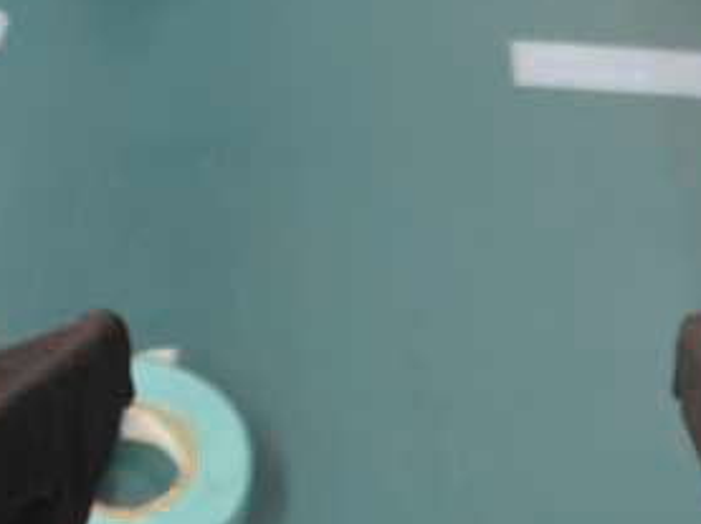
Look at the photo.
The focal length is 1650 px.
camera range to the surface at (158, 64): 0.45 m
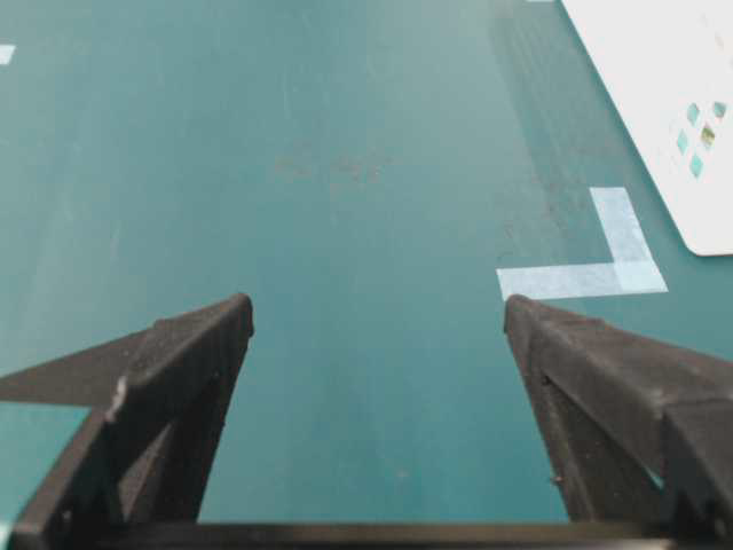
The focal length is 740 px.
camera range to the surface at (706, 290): 0.33 m
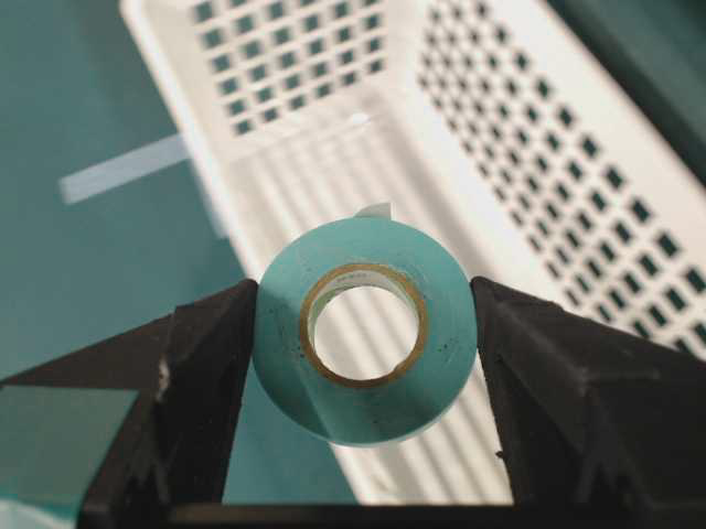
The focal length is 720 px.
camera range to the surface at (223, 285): 0.37 m
